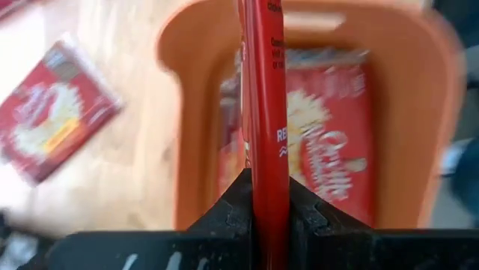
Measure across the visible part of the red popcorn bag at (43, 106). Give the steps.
Physical size ≈ 10.2 cm
Edge pixels: (21, 82), (79, 146)
Size in the image = sqrt((79 - 21)^2 + (146 - 82)^2) = 86 px
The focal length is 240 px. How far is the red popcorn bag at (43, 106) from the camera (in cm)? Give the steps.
Distance from the camera = focal length * physical size / size in the image = 240 * 10.2 / 86 = 28.5 cm
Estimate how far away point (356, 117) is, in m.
0.189
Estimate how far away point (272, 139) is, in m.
0.068
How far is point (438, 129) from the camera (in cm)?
14.3
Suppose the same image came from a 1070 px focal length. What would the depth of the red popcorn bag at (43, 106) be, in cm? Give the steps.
Distance from the camera = focal length * physical size / size in the image = 1070 * 10.2 / 86 = 126.9 cm
